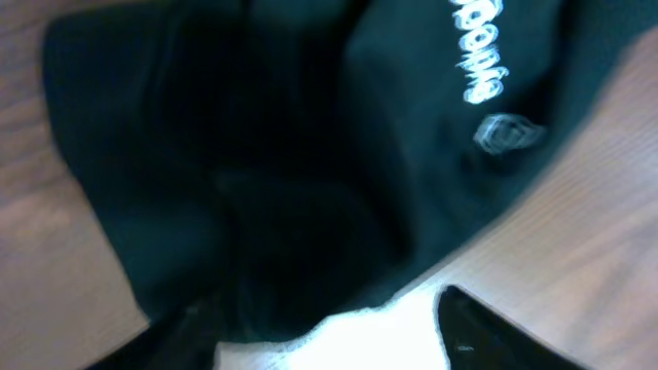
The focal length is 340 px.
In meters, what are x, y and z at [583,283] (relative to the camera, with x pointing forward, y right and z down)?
(0.201, 0.153, 0.059)

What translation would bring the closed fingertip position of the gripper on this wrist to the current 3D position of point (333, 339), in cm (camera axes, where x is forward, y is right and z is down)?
(7.8, 0.2, 4.7)

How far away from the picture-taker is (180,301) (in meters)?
0.15

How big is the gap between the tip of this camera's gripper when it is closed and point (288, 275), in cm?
6.2

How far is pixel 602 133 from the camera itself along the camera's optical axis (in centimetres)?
19.3

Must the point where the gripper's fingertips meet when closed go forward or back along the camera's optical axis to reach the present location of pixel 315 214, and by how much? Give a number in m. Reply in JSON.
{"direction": "forward", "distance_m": 0.062}

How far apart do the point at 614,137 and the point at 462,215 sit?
0.12 meters

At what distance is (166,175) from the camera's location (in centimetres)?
14.8

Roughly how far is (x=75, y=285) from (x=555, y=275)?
0.25m

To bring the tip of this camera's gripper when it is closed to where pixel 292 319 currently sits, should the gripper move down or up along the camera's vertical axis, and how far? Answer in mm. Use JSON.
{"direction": "down", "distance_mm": 27}

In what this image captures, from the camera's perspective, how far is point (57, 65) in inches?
5.44

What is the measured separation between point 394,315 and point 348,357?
33mm

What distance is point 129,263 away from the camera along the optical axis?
150 mm

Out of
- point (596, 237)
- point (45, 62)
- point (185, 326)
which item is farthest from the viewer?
point (596, 237)

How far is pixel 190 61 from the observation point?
0.15 m

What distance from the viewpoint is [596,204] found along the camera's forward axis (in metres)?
0.20

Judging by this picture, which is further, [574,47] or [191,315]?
[574,47]

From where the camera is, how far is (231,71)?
0.492 ft

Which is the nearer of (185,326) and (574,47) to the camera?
(185,326)

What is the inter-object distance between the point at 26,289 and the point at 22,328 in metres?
0.02

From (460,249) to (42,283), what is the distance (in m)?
0.20

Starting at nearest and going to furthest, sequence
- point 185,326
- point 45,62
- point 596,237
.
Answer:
point 185,326 < point 45,62 < point 596,237

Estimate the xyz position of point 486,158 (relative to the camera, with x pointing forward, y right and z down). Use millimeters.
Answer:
(153, 71, -12)

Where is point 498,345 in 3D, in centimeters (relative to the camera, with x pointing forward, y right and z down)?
(6.3, 3.2, 3.1)

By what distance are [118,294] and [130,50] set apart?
109mm

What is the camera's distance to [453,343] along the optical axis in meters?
0.09

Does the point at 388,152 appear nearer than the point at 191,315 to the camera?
No
